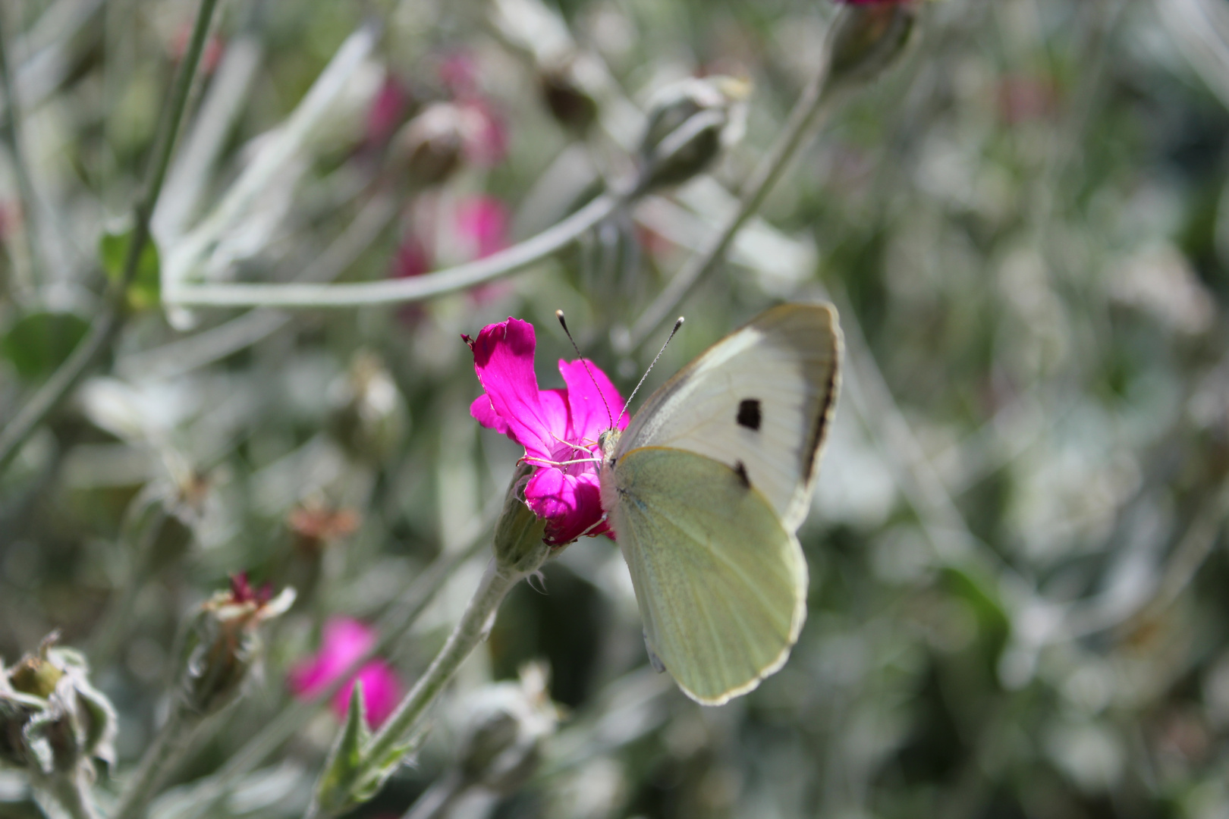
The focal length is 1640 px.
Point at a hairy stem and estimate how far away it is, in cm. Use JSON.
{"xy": [740, 216], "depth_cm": 20.9}
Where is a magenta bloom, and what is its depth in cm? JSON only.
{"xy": [547, 426], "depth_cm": 18.3}
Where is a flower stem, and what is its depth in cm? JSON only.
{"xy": [403, 287], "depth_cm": 21.0}
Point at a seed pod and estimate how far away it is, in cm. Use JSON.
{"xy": [689, 129], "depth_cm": 21.5}
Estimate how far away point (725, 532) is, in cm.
17.9
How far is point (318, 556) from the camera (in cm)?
22.9
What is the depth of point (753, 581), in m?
0.175
